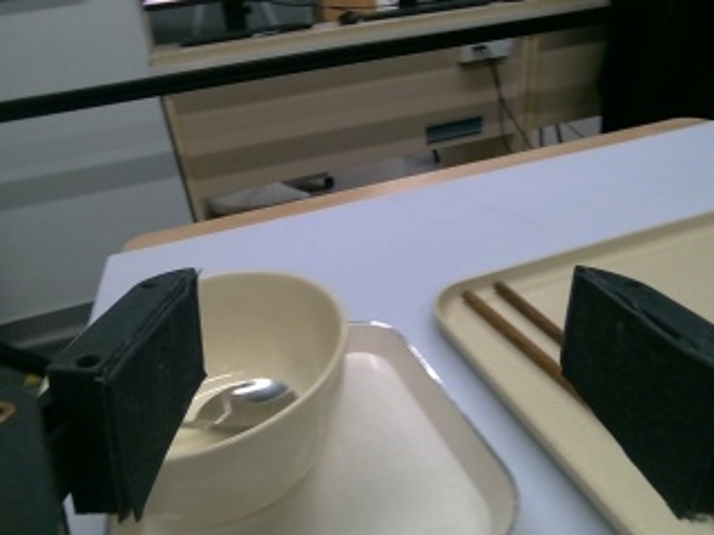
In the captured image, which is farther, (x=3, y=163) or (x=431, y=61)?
(x=431, y=61)

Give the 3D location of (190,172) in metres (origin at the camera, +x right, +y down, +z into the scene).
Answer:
(-0.500, -0.285, 1.427)

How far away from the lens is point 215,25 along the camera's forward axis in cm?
178.4

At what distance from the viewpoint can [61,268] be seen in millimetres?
1363

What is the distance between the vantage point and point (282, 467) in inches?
7.15

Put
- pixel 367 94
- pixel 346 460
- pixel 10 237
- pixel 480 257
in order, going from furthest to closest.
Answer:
pixel 367 94 → pixel 10 237 → pixel 480 257 → pixel 346 460

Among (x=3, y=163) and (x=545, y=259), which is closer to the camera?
(x=545, y=259)

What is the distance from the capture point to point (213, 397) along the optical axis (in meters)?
0.242

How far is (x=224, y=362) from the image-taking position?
25.0 centimetres

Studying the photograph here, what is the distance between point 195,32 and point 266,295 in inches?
77.32

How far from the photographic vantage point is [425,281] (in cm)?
35.1

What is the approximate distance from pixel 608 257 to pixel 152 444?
347mm

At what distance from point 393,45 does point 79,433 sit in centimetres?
123.3

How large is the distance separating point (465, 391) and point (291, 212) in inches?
13.69

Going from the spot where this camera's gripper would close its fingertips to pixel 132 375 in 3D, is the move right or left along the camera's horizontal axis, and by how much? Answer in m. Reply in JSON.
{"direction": "left", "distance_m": 0.037}

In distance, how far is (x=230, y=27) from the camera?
1721mm

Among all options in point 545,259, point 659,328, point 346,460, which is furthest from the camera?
point 545,259

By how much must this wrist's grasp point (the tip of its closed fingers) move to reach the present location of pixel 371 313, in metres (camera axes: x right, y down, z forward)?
(0.006, 0.023, 0.209)

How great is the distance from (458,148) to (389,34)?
0.782 m

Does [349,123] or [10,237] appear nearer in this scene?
[10,237]

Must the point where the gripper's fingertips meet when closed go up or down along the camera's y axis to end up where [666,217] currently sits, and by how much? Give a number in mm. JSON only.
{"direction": "up", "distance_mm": 48}

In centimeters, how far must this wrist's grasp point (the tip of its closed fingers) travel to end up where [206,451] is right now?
8.5

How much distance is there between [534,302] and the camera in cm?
31.2

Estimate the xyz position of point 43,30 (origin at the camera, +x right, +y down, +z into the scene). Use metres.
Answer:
(-0.753, -0.571, 1.113)

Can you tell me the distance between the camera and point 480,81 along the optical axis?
1617 millimetres

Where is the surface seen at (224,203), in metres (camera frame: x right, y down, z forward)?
(-0.555, -0.265, 1.993)
